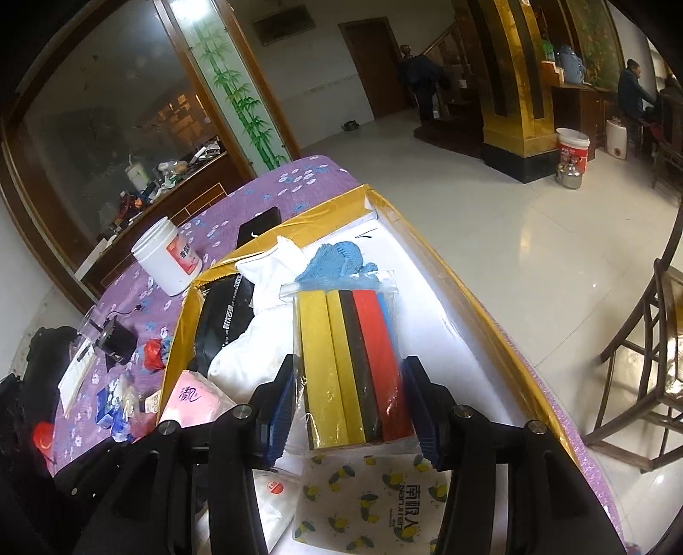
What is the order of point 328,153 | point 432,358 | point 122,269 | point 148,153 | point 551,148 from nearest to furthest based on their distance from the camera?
point 432,358 → point 148,153 → point 122,269 → point 551,148 → point 328,153

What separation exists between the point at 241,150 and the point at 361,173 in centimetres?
155.4

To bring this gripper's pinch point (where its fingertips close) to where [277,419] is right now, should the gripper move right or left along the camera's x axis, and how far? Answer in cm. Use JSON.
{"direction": "left", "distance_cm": 2.4}

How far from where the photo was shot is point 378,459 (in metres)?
0.102

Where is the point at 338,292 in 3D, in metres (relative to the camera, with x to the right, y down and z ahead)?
(-0.005, -0.001, 0.136)

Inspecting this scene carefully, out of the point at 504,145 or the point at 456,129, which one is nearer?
the point at 504,145

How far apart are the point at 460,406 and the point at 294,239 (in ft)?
0.764

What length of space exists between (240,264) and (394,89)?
5040 millimetres

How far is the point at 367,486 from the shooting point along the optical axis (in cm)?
9.3

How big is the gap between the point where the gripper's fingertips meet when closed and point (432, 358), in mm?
55

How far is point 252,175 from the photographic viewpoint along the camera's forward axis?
1.107 m

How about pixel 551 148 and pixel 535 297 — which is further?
pixel 551 148

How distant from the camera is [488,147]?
63.60 inches

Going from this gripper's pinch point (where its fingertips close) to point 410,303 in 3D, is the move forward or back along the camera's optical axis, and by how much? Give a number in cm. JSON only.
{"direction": "forward", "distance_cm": 5.6}

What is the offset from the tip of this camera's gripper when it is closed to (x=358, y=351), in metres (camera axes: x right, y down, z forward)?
(0.003, -0.011, -0.016)

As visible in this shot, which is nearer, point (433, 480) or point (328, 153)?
point (433, 480)

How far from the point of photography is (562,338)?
76.7 centimetres

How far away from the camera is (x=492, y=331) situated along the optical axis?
0.349 ft

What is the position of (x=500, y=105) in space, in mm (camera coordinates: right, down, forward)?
(1058, -1312, 1238)

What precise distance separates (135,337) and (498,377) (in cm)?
47.2

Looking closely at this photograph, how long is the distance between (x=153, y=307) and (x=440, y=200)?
5.657ft

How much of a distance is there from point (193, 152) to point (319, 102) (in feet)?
11.530

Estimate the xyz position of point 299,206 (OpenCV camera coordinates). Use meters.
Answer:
(-0.076, -0.135, 0.388)

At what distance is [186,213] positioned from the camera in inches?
40.63

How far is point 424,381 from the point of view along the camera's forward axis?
0.306 feet

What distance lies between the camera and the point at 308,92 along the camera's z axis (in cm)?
331.6

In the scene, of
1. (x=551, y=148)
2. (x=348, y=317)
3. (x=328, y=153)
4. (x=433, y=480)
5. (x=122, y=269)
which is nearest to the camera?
(x=433, y=480)
